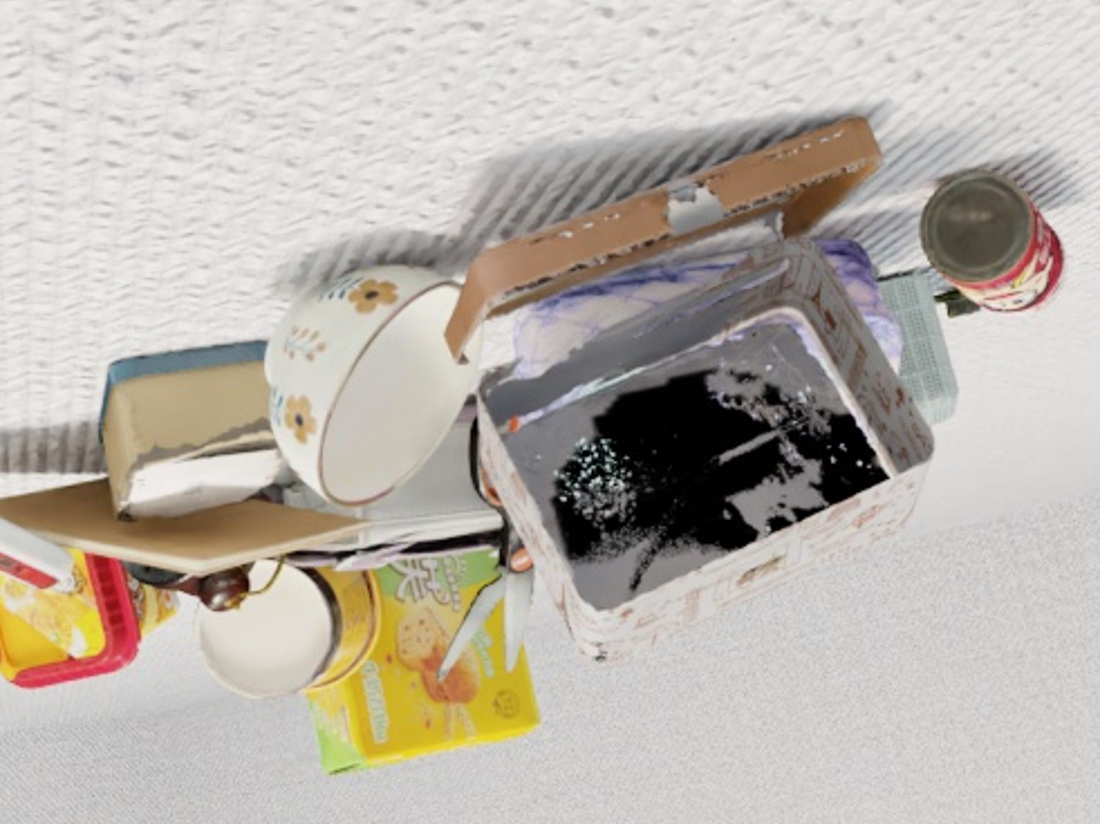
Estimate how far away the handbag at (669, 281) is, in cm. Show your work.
Endpoints: (510, 328), (892, 315)
True size ≈ 19.7 cm
Apparent size = √((892 - 510)² + (328 - 315)²) = 382 px
Focal length ≈ 2060 px
Distance = focal length × true size / apparent size = 2060 × 19.7 / 382 = 106.2 cm
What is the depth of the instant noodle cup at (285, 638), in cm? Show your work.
Endpoints: (197, 630), (376, 630)
True size ≈ 12.0 cm
Apparent size = 376 - 197 = 179 px
Distance = focal length × true size / apparent size = 2060 × 12.0 / 179 = 138.1 cm
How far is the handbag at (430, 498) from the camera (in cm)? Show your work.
Endpoints: (270, 487), (496, 487)
True size ≈ 14.5 cm
Apparent size = 496 - 270 = 226 px
Distance = focal length × true size / apparent size = 2060 × 14.5 / 226 = 132.2 cm
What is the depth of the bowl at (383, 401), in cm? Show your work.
Endpoints: (373, 266), (373, 502)
True size ≈ 10.6 cm
Apparent size = 502 - 266 = 236 px
Distance = focal length × true size / apparent size = 2060 × 10.6 / 236 = 92.5 cm
